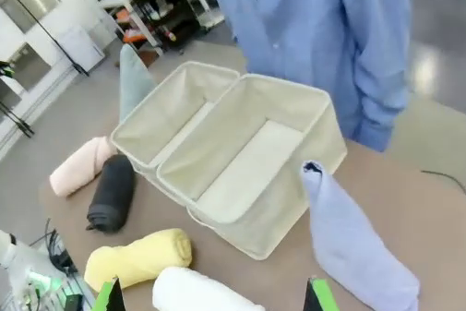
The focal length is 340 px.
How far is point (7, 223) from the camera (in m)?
2.95
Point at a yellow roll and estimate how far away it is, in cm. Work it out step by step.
Position in the image: (137, 262)
Opposite edges: (132, 243), (143, 280)
Size in the image = sqrt((143 - 132)**2 + (280 - 243)**2) = 39 px
Real size ~ 7.6 cm
Distance from the camera = focal length * real size / size in the image = 340 * 7.6 / 39 = 66.3 cm
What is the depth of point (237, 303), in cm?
48.1
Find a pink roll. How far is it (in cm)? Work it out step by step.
Position in the image: (82, 165)
Opposite edges: (71, 155), (92, 179)
Size in the image = sqrt((92 - 71)**2 + (179 - 155)**2) = 32 px
Real size ~ 9.2 cm
Distance from the camera = focal length * real size / size in the image = 340 * 9.2 / 32 = 97.7 cm
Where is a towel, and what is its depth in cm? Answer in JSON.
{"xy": [351, 253], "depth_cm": 41.2}
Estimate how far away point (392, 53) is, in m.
0.51
